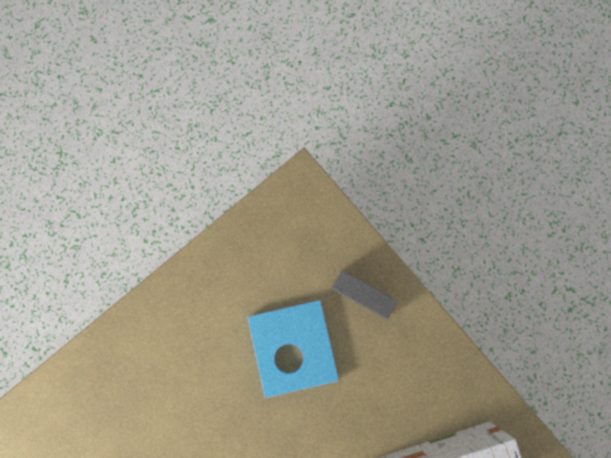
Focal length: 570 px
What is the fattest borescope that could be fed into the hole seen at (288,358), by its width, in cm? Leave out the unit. 4
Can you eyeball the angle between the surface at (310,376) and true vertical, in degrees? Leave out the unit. 90
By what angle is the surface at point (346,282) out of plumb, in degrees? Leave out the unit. 90
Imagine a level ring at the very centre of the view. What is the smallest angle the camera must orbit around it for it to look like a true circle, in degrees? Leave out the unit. 7
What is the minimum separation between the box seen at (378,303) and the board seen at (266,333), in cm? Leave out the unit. 2
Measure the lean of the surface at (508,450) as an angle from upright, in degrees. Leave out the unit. 90
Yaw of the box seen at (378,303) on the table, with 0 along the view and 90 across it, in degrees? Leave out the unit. 59
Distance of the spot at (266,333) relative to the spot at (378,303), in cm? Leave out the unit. 14
